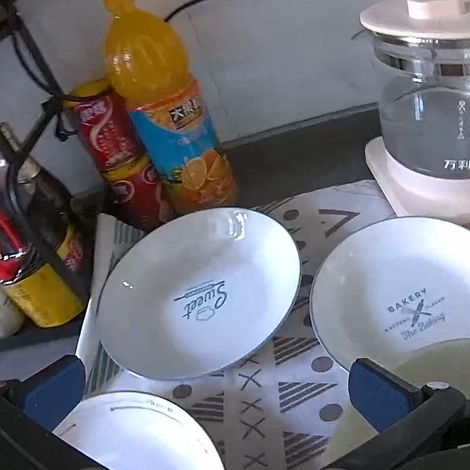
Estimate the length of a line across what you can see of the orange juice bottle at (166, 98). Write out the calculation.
True size ≈ 8.1 cm
Opposite edges: (127, 113), (199, 86)
Size in the image = √((199 − 127)² + (113 − 86)²) = 77 px
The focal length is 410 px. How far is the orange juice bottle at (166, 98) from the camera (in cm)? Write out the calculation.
Distance = focal length × true size ÷ size in the image = 410 × 8.1 ÷ 77 = 43.1 cm
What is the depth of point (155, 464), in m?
0.31
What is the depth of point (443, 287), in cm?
33.2
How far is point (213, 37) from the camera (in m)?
0.43
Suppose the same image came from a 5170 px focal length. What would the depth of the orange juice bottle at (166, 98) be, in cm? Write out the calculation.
Distance = focal length × true size ÷ size in the image = 5170 × 8.1 ÷ 77 = 543.9 cm
